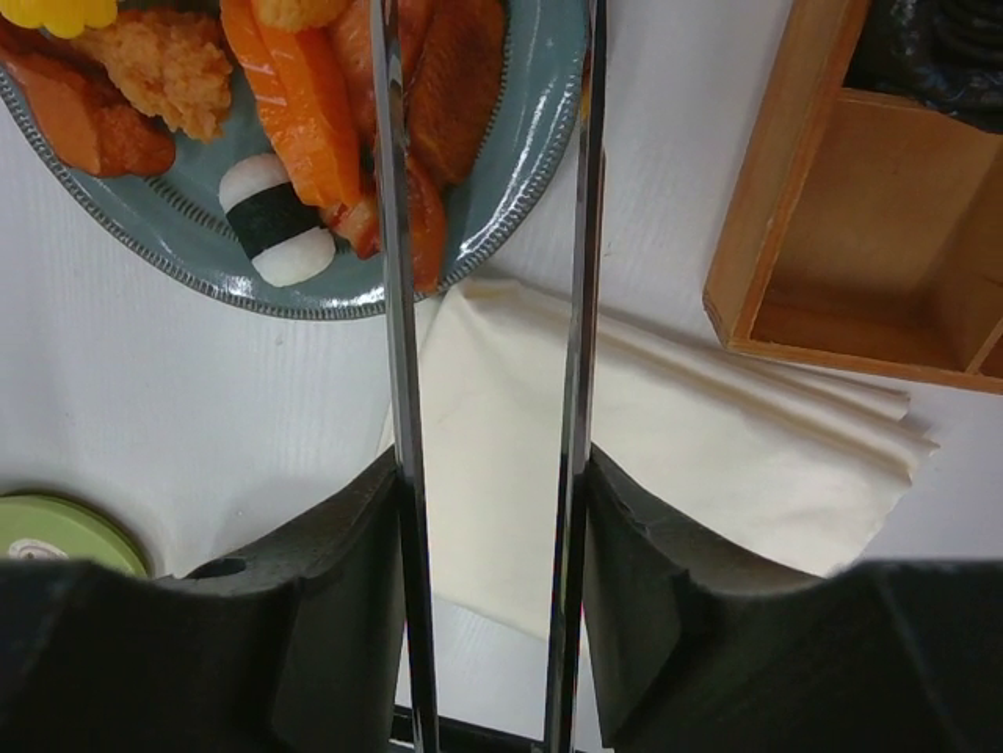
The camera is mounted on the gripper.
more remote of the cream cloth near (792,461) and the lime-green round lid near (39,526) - The lime-green round lid.
